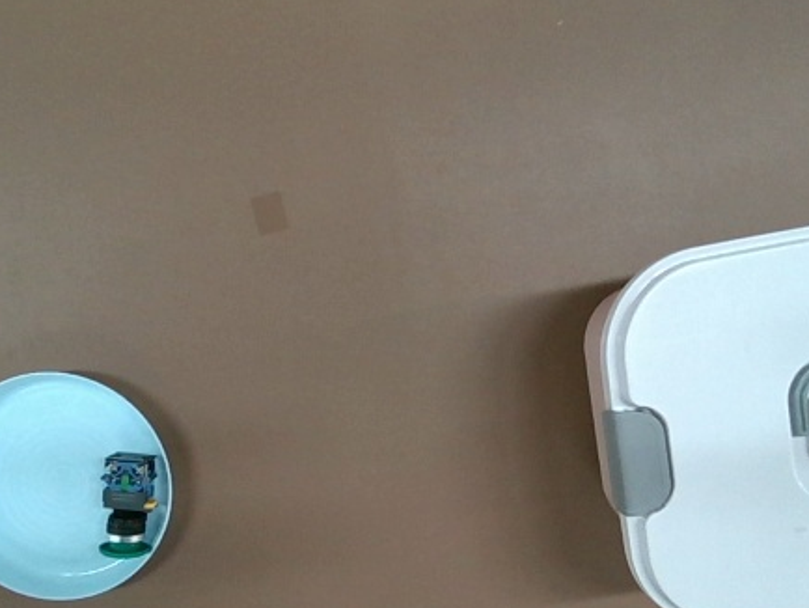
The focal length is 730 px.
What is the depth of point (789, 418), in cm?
43.0
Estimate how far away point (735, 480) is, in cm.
43.3
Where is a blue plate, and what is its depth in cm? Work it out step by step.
Location: (25, 450)
Opposite edges: (54, 373), (54, 599)
Apparent span = 599 - 373 = 226 px
True span: about 18.2 cm
Depth = focal length * true span / apparent span = 730 * 18.2 / 226 = 58.8 cm
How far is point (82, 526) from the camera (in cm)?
58.2
